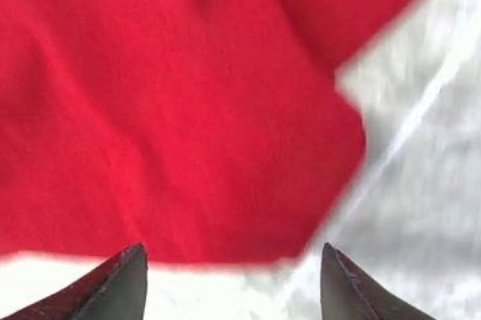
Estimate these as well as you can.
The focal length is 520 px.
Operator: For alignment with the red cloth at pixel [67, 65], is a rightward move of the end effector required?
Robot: no
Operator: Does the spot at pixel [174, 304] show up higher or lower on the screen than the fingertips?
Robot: lower
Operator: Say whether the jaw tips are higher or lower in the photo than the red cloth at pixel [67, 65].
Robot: lower
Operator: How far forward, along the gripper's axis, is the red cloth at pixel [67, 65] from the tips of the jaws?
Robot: 0.087 m
